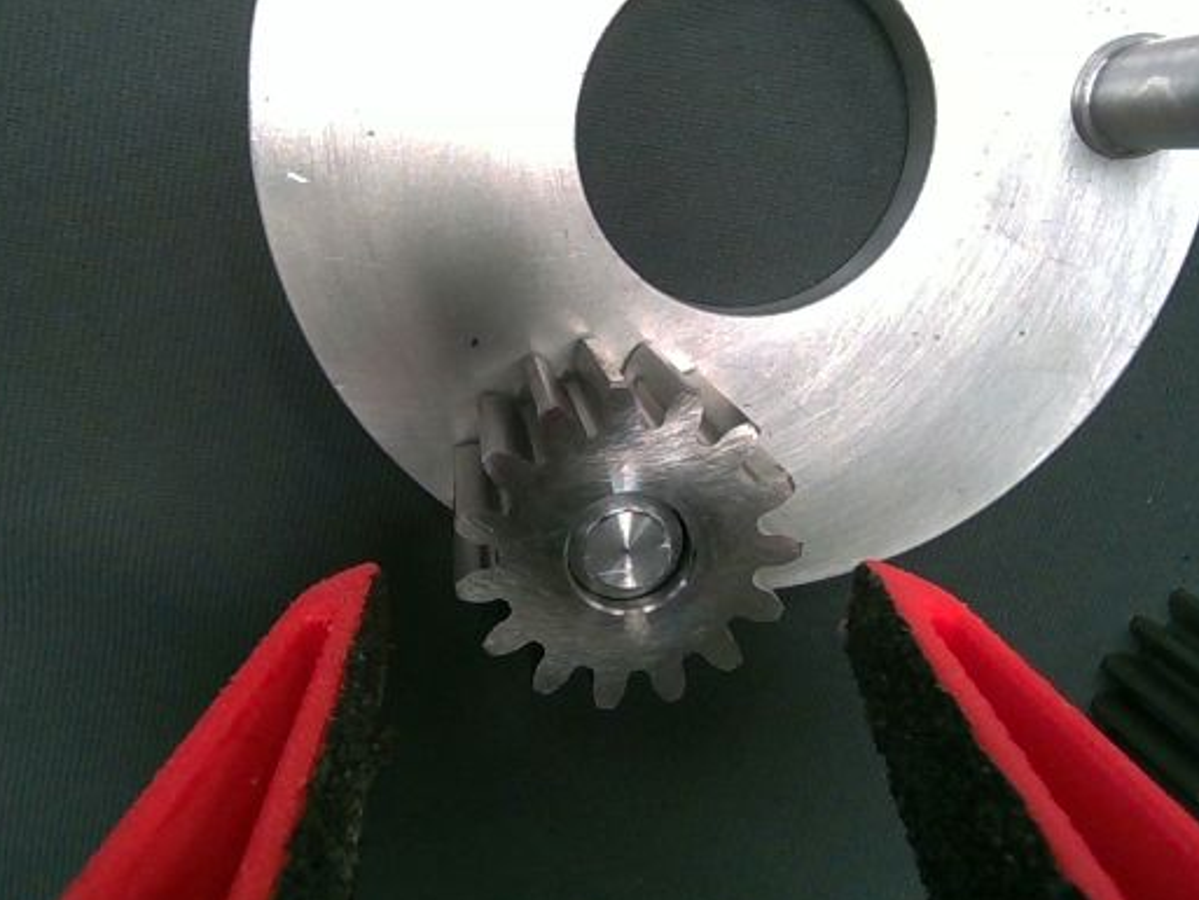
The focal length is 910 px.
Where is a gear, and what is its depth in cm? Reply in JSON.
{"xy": [611, 492], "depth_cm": 10.9}
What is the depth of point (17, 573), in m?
0.139
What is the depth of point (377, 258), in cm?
12.6
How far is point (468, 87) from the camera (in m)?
0.121
